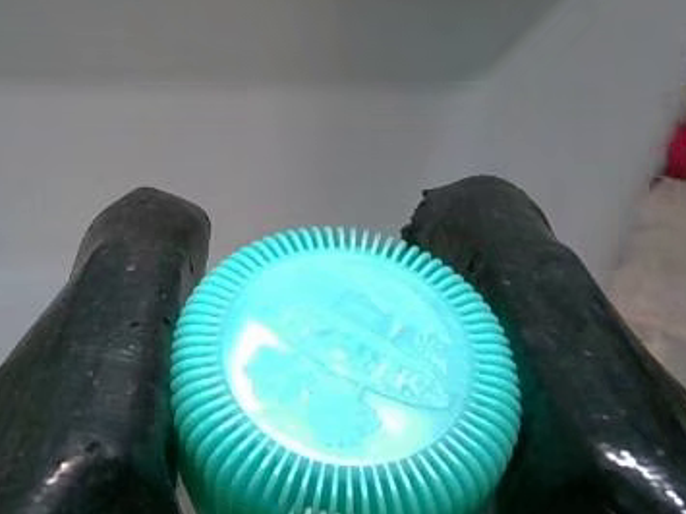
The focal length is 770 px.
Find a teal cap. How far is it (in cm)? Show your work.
Position in the image: (344, 379)
Opposite edges: (174, 418), (518, 418)
Apparent size = 518 - 174 = 344 px
True size ≈ 2.9 cm
Distance = focal length × true size / apparent size = 770 × 2.9 / 344 = 6.5 cm
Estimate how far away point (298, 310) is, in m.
0.07
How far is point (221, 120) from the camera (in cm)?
27.1
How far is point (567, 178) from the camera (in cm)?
22.5
